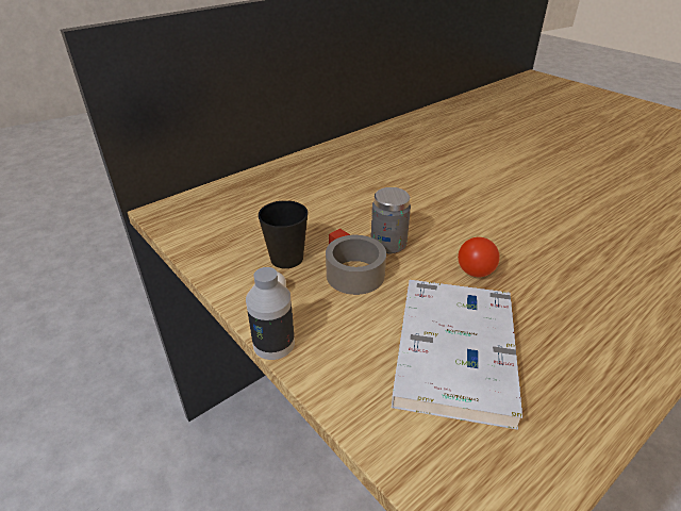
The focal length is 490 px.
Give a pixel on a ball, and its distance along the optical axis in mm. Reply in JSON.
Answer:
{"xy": [478, 257], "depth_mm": 789}

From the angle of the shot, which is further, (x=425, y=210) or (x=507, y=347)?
(x=425, y=210)

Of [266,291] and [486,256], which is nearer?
[266,291]

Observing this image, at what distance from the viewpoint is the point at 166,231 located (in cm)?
94.1

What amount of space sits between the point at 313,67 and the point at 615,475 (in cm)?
95.7

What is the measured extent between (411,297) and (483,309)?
108mm

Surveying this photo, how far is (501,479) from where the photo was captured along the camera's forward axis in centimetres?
55.3

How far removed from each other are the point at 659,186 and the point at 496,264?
0.538 meters

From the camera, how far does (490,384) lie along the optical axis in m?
0.626

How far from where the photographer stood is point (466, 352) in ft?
2.190

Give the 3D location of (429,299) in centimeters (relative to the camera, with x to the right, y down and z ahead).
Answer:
(13.5, 6.7, 75.1)

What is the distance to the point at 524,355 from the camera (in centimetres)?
69.7

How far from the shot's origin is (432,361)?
656 millimetres

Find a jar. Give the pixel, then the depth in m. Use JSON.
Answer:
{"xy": [391, 218], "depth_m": 0.831}

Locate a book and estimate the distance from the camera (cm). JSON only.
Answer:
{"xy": [458, 355], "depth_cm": 66.5}

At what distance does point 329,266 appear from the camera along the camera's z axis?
2.607 feet

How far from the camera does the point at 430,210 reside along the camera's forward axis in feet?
3.275

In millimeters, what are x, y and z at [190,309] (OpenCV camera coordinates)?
(-373, 134, 1228)

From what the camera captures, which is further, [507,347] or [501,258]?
[501,258]

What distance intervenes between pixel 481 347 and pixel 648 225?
1.710 feet
